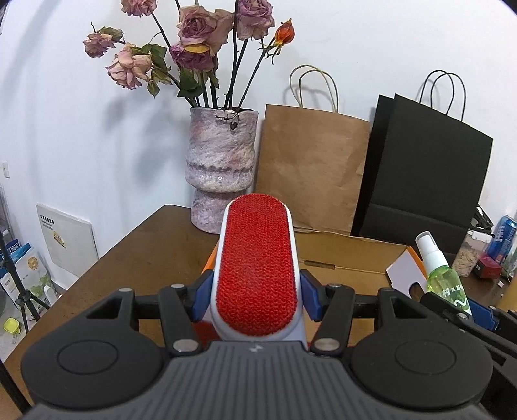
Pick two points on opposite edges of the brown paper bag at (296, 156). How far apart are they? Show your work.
Actual size ~ 20.2 cm
Opposite edges: (259, 151), (364, 165)
Size in pixels = sqrt((364 - 259)**2 + (165 - 151)**2) = 106 px
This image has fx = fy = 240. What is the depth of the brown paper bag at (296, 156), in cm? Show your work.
Distance = focal length * actual size / size in pixels = 240 * 20.2 / 106 = 45.7 cm
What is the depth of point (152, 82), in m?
0.32
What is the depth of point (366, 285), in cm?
37.3
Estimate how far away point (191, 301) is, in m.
0.10
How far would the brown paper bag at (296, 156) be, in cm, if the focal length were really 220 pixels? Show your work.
Distance = focal length * actual size / size in pixels = 220 * 20.2 / 106 = 41.9 cm
